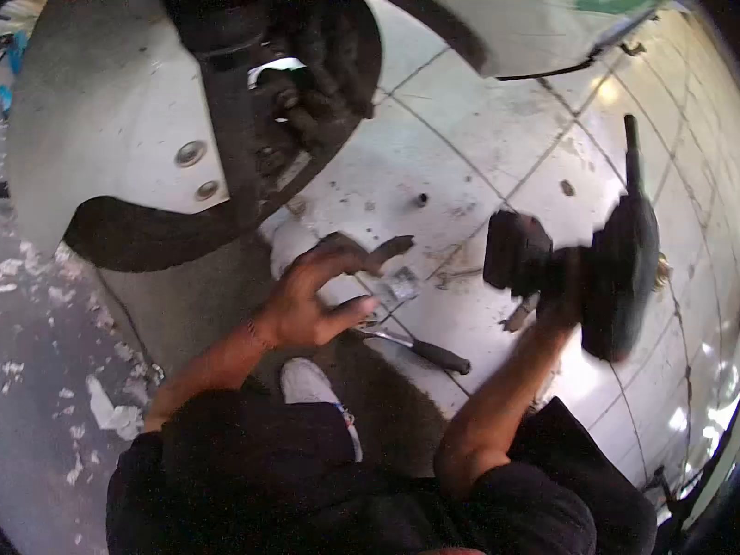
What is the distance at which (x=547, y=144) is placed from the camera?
1.498 ft

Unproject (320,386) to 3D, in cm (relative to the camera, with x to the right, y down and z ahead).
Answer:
(-9.0, 20.5, 50.2)

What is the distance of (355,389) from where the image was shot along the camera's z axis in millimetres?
541

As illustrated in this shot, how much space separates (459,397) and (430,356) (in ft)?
0.385

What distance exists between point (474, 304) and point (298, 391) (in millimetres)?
367

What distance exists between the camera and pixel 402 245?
1.640ft

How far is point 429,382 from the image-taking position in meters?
0.524

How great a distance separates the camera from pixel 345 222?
0.505 m

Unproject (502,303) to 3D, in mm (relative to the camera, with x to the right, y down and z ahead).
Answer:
(252, 49, 500)

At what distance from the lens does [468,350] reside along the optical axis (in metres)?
0.500

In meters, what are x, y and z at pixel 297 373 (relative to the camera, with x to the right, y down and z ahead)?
(-0.136, 0.185, 0.512)

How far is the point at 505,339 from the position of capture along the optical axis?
0.497m

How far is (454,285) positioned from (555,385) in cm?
29.0

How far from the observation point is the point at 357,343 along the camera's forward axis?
0.543 meters

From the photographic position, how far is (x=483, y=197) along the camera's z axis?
1.588 ft

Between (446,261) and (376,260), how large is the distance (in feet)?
0.412
